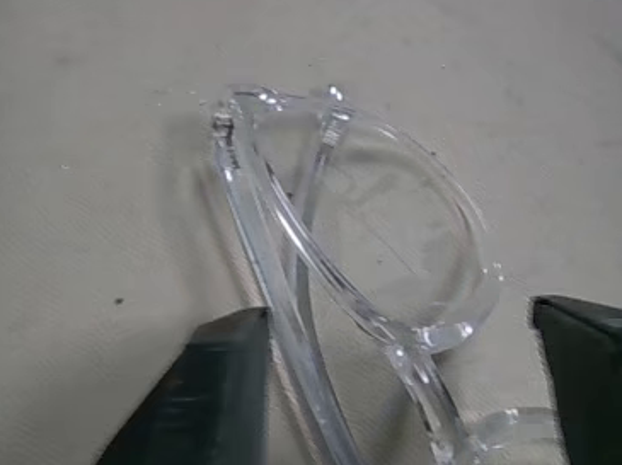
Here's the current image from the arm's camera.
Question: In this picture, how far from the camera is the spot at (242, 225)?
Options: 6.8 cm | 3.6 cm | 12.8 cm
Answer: 12.8 cm

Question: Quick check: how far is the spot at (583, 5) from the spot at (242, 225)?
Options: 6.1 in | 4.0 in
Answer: 4.0 in

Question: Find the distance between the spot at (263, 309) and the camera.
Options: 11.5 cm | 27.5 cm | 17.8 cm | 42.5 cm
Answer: 11.5 cm

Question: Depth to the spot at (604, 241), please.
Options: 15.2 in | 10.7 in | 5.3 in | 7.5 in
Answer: 5.3 in

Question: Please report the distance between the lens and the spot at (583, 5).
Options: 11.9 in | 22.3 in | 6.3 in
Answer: 6.3 in

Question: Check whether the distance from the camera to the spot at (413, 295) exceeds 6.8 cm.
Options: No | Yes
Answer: Yes

